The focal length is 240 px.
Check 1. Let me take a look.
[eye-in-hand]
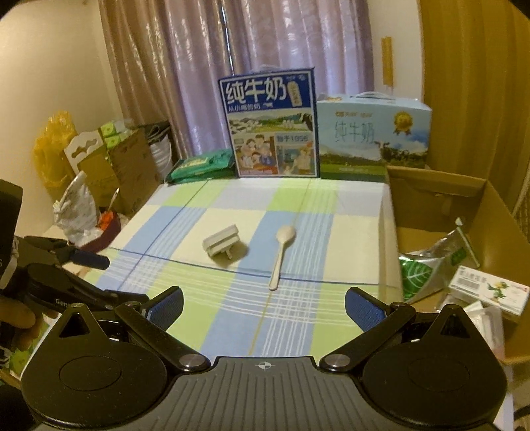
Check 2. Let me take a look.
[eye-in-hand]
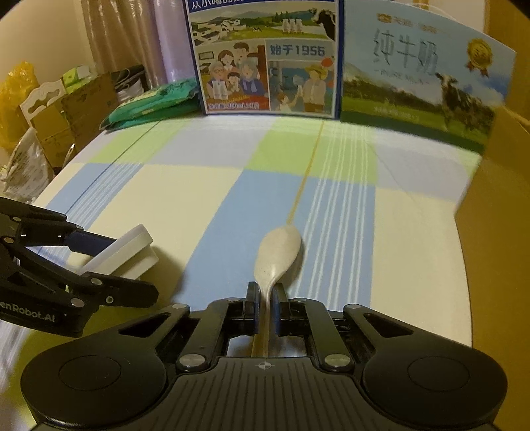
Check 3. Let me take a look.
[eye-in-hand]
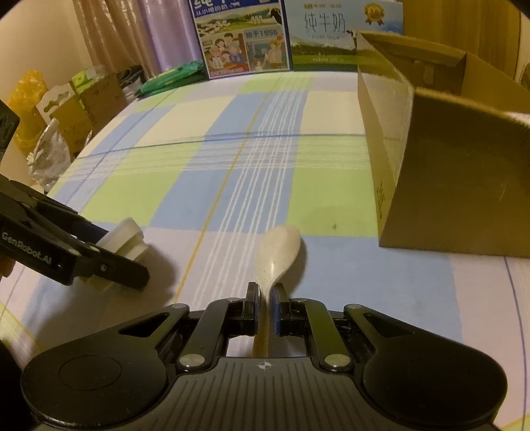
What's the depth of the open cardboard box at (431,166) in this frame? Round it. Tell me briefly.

Depth: 12 cm.

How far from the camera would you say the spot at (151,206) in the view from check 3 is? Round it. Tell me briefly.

Roughly 27 cm.

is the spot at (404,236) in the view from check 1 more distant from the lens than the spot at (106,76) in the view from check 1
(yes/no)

no

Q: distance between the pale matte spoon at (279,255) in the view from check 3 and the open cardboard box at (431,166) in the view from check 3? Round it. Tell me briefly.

My estimate is 11 cm.

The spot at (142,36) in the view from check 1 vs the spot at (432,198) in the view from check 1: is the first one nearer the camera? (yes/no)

no

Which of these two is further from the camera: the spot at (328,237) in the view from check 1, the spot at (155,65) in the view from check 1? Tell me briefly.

It's the spot at (155,65) in the view from check 1.

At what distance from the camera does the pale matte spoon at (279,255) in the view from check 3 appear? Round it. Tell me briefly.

The pale matte spoon at (279,255) in the view from check 3 sits about 16 cm away.

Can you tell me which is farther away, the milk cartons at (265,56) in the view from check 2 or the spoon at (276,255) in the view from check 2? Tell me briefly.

I think the milk cartons.

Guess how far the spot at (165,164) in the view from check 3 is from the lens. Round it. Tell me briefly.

The spot at (165,164) in the view from check 3 sits about 32 cm away.

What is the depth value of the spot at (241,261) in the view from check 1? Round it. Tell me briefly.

44 cm from the camera.

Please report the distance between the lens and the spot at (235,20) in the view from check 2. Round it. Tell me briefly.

Around 25 cm.

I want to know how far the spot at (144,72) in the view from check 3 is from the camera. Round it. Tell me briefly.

It's roughly 128 cm from the lens.

